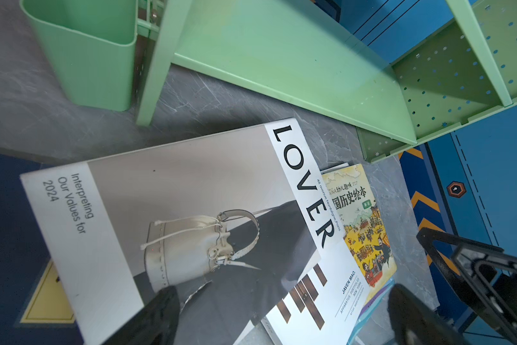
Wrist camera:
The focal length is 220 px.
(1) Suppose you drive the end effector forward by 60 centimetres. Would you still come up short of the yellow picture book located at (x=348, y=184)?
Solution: no
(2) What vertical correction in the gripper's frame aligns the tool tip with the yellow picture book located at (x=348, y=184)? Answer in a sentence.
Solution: The gripper's vertical error to the yellow picture book located at (x=348, y=184), expressed in its own frame, is 14.1 centimetres down.
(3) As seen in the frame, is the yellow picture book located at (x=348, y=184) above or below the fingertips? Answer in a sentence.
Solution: The yellow picture book located at (x=348, y=184) appears above the fingertips in the frame.
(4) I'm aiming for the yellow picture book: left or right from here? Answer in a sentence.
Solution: To bring the tool in line with the yellow picture book, nudge it right.
